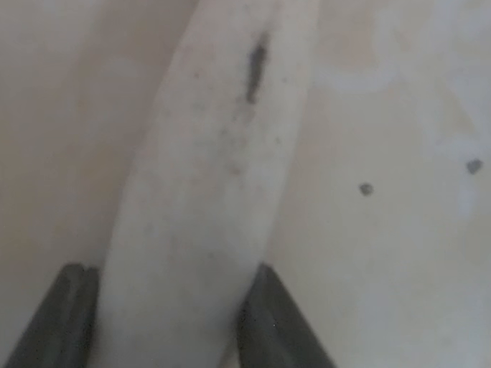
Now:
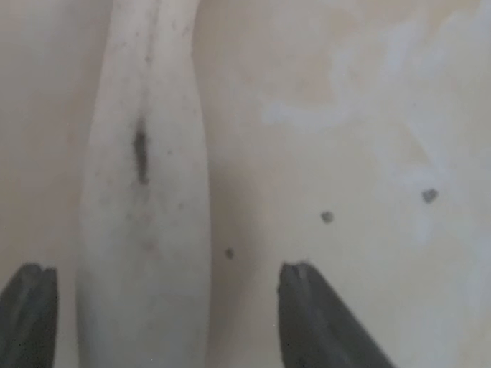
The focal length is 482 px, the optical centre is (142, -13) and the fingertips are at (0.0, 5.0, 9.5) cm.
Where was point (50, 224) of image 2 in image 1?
[59, 201]
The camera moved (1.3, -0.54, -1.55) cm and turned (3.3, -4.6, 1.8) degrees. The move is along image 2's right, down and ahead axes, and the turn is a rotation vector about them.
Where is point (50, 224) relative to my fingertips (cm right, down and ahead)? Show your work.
Match in image 1: (59, 201)
Lens distortion: small
Without the rotation = (59, 201) rotated by (-3.3, 4.6, -1.8) degrees = (104, 235)
Disparity in x = 104 - 50 = 54 px
Pixels from centre = 104 - 142 = -38 px
Depth = (focal length × move right - pixels from centre × move ahead) / disparity = (482 × 1.3 - (-38) × (-1.55)) / 54 = (626.6 - 58.9) / 54 = 567.7 / 54 = 10.5 cm
Right of the camera ≈ -2.0 cm
Down from the camera ≈ 4.8 cm
Offset = (right, down, depth) - fingertips = (-2.0, 4.8, 10.5) - (0.0, 5.0, 9.5) = (-2.0, -0.2, 1.0) cm
Between the fingers? maybe
